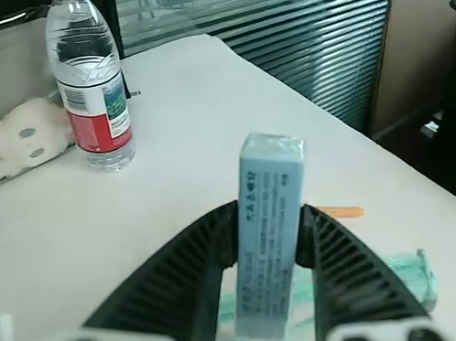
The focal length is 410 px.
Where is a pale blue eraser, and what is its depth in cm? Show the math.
Pixel: (267, 235)
Edges: (238, 235), (296, 237)
Apparent span = sqrt((296 - 238)**2 + (237 - 235)**2) = 58 px
Actual span ~ 1.8 cm
Depth = focal length * actual span / apparent span = 410 * 1.8 / 58 = 12.7 cm
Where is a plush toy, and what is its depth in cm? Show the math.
Pixel: (22, 138)
Edges: (8, 114), (35, 166)
Apparent span = sqrt((35 - 8)**2 + (166 - 114)**2) = 59 px
Actual span ~ 6.3 cm
Depth = focal length * actual span / apparent span = 410 * 6.3 / 59 = 43.8 cm
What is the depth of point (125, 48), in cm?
73.9
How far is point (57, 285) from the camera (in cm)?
38.3
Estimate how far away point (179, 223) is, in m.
0.450
